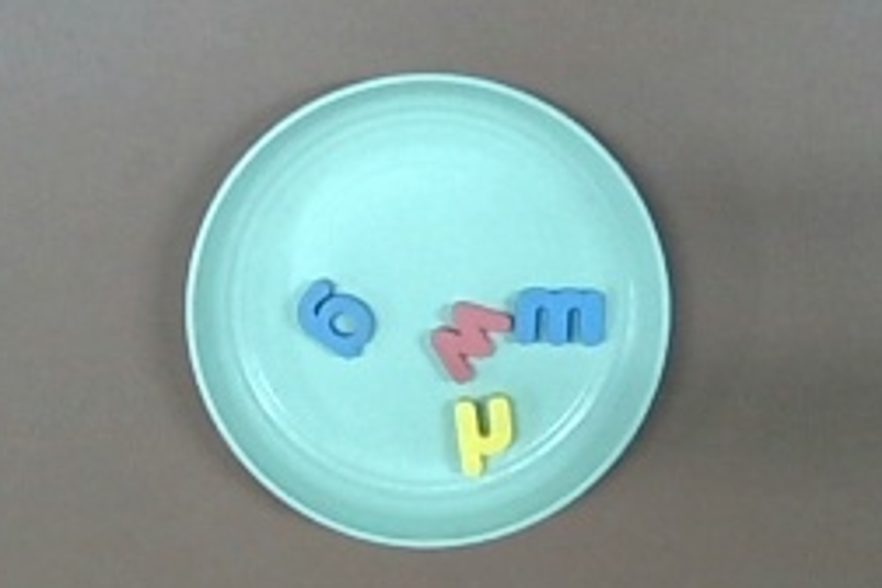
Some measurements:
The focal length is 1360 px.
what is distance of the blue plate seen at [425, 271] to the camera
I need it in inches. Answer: 22.8 in
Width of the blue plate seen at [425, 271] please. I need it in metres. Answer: 0.200 m
